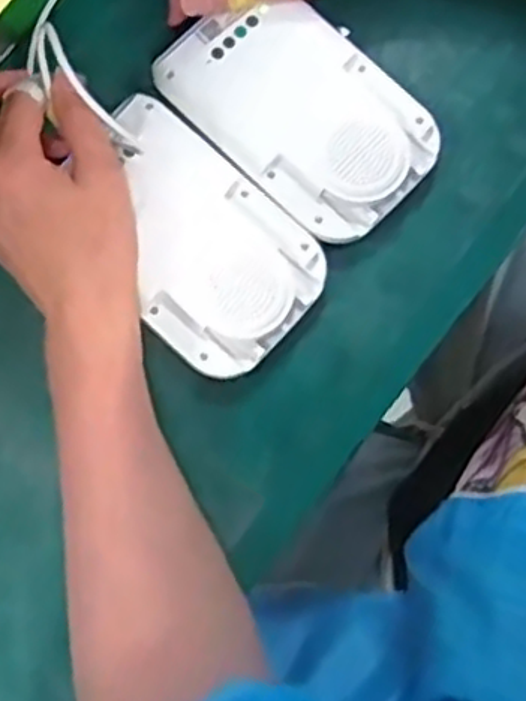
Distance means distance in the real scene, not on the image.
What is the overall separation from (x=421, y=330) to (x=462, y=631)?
0.532ft

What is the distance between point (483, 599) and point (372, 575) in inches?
8.51

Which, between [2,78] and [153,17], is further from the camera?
[153,17]

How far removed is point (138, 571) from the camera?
1.364 feet

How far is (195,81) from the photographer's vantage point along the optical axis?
47.5cm

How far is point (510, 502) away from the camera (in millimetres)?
415

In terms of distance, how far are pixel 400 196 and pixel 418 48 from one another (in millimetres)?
91

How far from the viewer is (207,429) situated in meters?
0.484

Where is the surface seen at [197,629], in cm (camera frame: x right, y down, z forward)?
(-3.1, 12.6, 42.4)

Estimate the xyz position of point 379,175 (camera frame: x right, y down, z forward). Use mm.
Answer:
(63, -95, 470)

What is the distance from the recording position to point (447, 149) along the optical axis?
49.5cm

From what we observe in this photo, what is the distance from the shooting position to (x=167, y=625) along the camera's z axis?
0.416m

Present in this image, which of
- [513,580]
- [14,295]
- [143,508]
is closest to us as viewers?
[513,580]

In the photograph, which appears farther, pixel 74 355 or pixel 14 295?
pixel 14 295

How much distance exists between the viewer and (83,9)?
48.2 centimetres

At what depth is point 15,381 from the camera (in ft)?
1.575

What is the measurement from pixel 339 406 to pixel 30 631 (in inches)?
7.90

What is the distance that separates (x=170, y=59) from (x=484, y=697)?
1.120ft

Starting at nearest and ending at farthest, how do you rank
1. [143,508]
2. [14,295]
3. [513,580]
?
[513,580]
[143,508]
[14,295]

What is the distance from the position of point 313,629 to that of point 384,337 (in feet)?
0.727

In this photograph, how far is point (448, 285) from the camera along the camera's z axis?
0.494 meters

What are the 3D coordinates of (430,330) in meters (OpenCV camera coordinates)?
(0.091, -0.013, 0.492)

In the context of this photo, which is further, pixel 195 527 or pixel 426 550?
pixel 426 550
